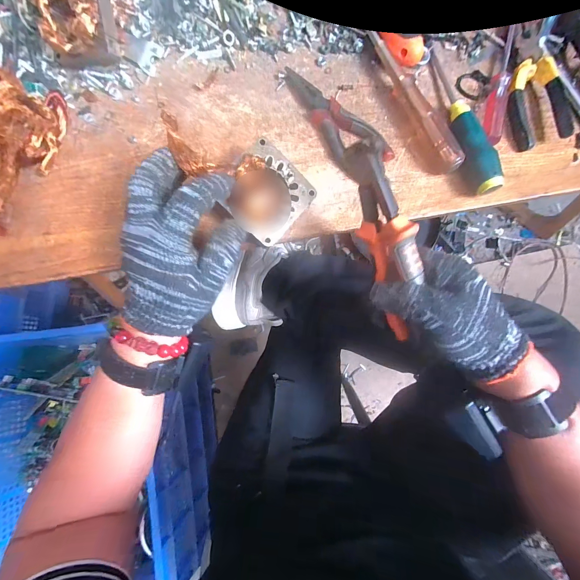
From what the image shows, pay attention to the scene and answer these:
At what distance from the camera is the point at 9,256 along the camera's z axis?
0.322 metres

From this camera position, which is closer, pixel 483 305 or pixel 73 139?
pixel 483 305

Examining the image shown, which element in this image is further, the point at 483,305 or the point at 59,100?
the point at 59,100

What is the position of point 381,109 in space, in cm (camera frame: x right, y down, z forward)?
(10.8, -21.1, 34.1)

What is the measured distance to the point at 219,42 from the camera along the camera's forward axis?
35.5cm

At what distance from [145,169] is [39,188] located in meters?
0.187

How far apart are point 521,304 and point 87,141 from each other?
1.760 feet

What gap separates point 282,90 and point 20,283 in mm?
366

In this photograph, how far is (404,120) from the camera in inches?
13.15

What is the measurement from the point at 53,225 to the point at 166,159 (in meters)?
0.179

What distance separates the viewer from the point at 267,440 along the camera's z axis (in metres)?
0.382

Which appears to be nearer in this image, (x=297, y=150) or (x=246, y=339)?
(x=297, y=150)

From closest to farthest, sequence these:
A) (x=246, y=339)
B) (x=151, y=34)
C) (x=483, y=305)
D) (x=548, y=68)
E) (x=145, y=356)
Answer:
(x=483, y=305) < (x=145, y=356) < (x=548, y=68) < (x=151, y=34) < (x=246, y=339)

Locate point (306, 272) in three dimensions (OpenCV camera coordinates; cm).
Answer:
(2.7, -2.5, 44.1)

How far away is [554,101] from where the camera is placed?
0.320 meters

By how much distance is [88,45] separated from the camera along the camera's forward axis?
317 mm

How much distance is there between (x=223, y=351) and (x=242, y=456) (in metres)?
0.597

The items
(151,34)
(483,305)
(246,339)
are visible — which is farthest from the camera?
(246,339)

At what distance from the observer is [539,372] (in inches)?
8.44

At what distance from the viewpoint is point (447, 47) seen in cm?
34.9

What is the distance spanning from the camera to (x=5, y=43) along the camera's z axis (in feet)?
1.155

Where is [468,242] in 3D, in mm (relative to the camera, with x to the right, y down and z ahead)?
(676, -175, 1058)

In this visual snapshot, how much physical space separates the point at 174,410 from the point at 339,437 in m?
0.463
